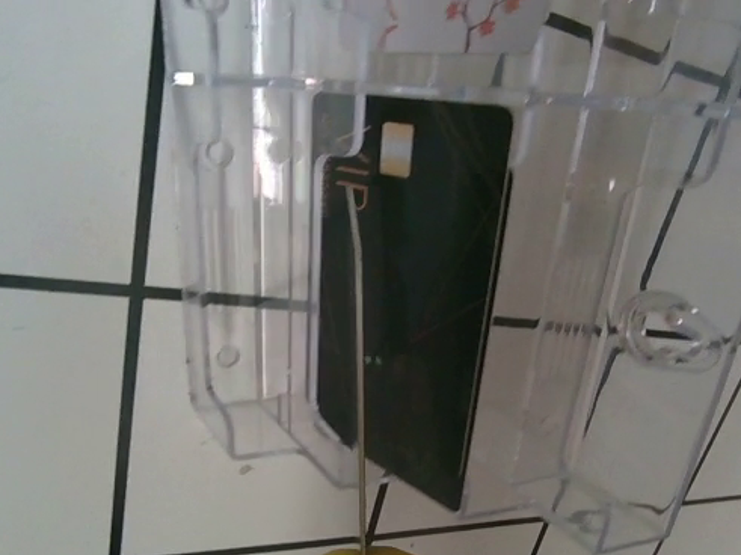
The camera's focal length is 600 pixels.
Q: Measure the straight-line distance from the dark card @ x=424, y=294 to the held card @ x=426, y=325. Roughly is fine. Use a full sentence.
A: A string stretched from the dark card @ x=424, y=294 to the held card @ x=426, y=325 would measure 7 millimetres.
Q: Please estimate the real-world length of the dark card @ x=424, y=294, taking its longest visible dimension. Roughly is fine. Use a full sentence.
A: Measured along its longest side, the dark card @ x=424, y=294 is about 91 millimetres.
